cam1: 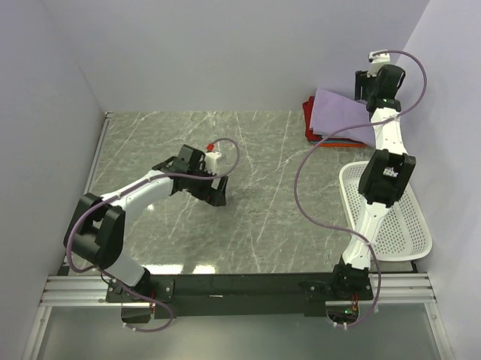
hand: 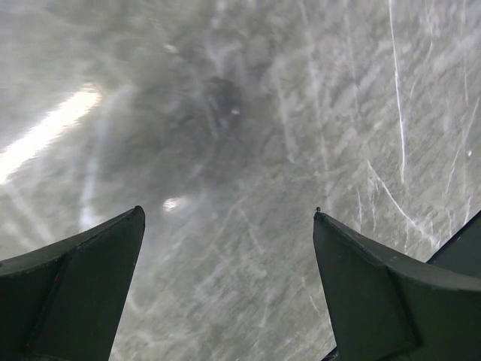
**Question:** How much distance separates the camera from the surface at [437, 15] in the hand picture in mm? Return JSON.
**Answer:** {"answer_mm": 235}

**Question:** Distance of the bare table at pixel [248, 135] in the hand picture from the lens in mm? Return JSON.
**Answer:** {"answer_mm": 212}

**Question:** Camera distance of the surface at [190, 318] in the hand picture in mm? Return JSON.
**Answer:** {"answer_mm": 237}

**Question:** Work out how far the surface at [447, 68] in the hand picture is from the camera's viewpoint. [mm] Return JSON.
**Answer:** {"answer_mm": 252}

